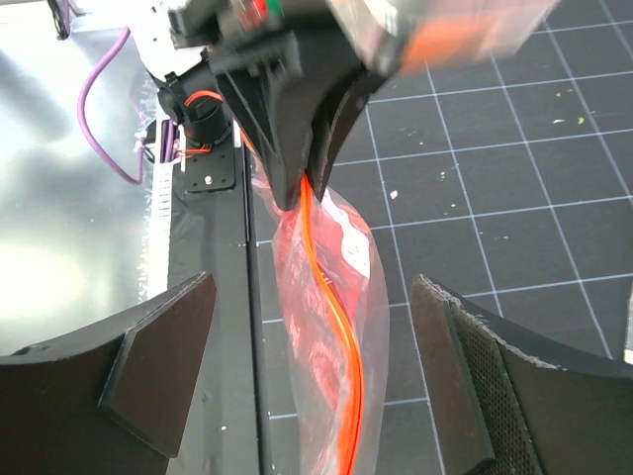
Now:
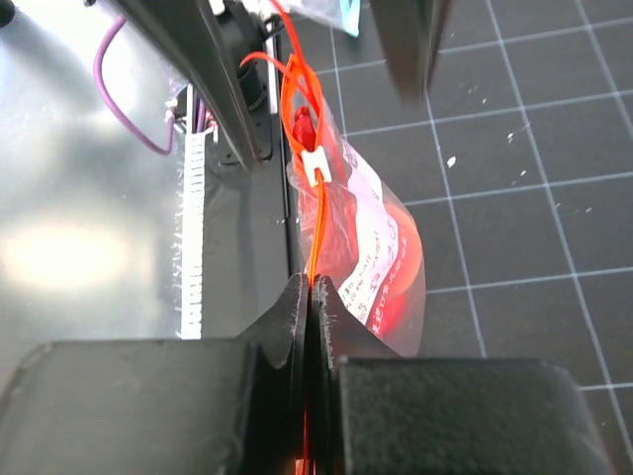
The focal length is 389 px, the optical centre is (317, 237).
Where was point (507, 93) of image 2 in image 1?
[440, 138]
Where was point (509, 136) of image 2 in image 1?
[442, 173]
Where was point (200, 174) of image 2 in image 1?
[167, 201]
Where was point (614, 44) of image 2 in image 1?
[523, 102]
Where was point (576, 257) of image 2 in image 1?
[495, 277]
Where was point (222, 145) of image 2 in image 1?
[188, 175]
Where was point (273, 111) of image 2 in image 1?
[237, 145]
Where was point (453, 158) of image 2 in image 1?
[395, 192]
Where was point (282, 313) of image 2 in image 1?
on the gripper
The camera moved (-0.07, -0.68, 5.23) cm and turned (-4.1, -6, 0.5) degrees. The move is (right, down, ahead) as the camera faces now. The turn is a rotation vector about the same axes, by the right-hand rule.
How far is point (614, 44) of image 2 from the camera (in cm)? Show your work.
Same point in image 1: (523, 102)
Lens distortion: small
With the camera's turn undone = (523, 102) rotated by (4.1, 6, -0.5) degrees = (584, 58)
Shift in x = 584 − 614 = -30 px
Pixels from centre = 584 − 317 = 267 px
Depth = (focal length × move right − pixels from centre × move ahead) ÷ shift = (389 × (-0.07) − 267 × 5.23) ÷ (-30) = (-27.23 − 1396.41) ÷ (-30) = -1423.64 ÷ (-30) = 47.5 cm
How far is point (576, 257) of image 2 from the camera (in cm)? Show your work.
Same point in image 1: (495, 277)
Lens distortion: small
With the camera's turn undone = (495, 277) rotated by (4.1, 6, -0.5) degrees = (546, 249)
Shift in x = 546 − 576 = -30 px
Pixels from centre = 546 − 317 = 229 px
Depth = (focal length × move right − pixels from centre × move ahead) ÷ shift = (389 × (-0.07) − 229 × 5.23) ÷ (-30) = (-27.23 − 1197.67) ÷ (-30) = -1224.9 ÷ (-30) = 40.8 cm
